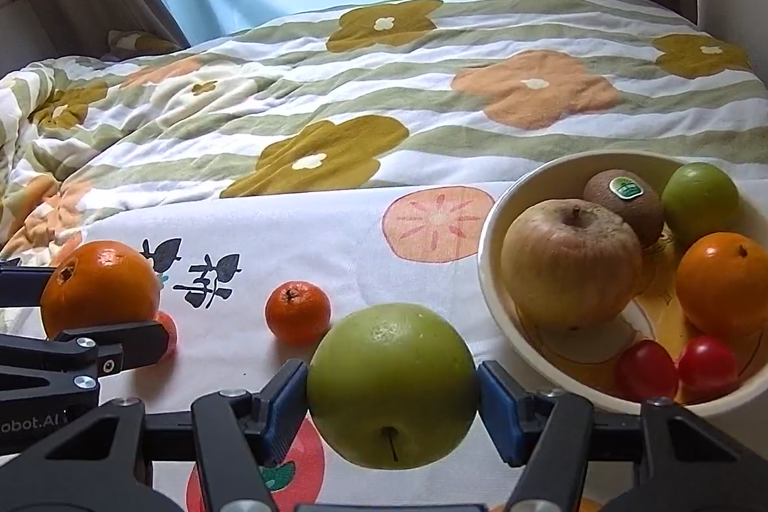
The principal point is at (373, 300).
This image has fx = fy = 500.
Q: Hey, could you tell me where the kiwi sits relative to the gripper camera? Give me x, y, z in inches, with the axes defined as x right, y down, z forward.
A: (5.5, -1.5, 10.8)
